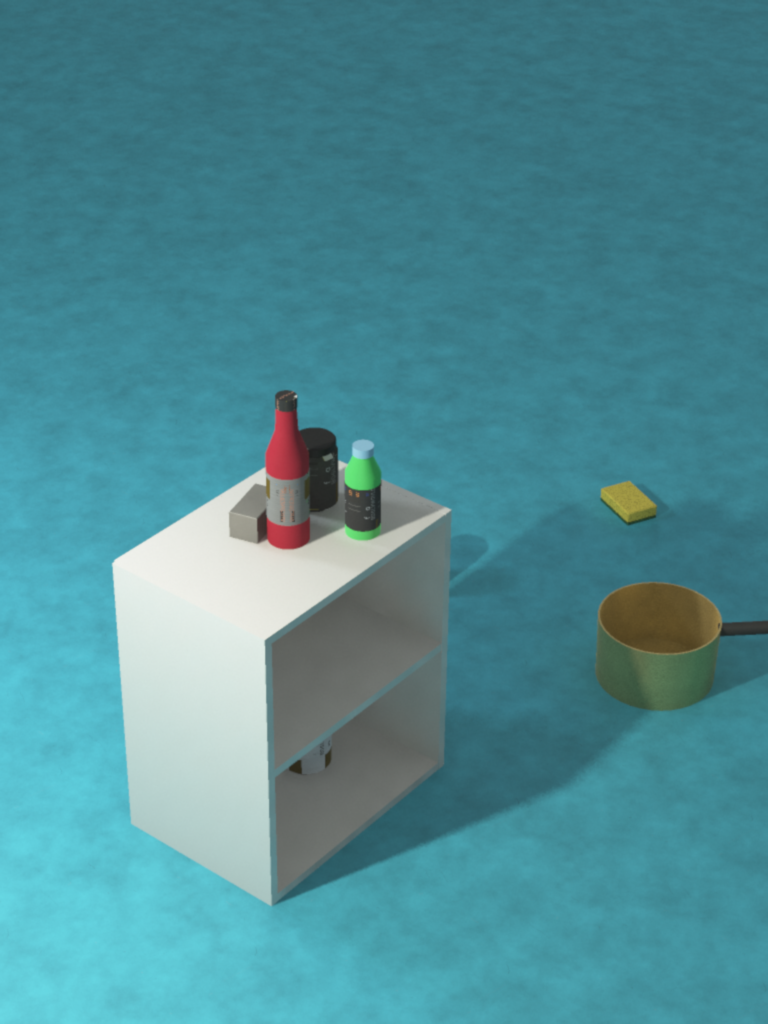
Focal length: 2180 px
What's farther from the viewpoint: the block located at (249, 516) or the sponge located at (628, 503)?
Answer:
sponge
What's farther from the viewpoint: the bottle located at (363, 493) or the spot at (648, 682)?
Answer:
spot at (648, 682)
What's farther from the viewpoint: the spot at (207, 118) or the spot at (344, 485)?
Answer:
spot at (207, 118)
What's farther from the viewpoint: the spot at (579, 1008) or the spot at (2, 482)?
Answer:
spot at (2, 482)
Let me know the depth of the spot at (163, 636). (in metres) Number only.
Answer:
3.01
